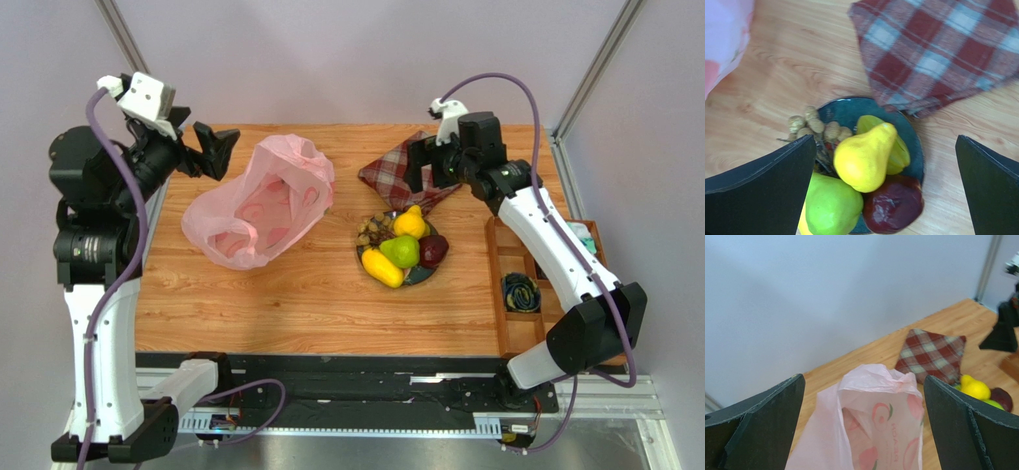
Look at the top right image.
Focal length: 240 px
Give me the range from the camera to the dark plate at [846, 109]. No need to be exact. Say it as you would aloud. -> thirty-nine centimetres
How far from the camera would you say the point at [723, 130] is? No need to be exact. Say it as you would aloud. -> forty-six centimetres
Is the point at [868, 89] in front of the point at [846, 226], as seen from the camera? Reply YES or NO. -> NO
